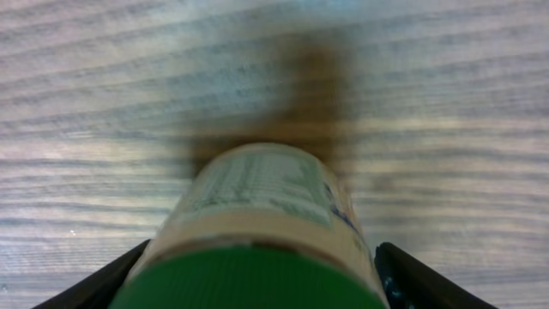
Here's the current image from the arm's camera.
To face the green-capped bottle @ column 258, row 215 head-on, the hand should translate 0.3 centimetres to the left and 2.8 centimetres up.
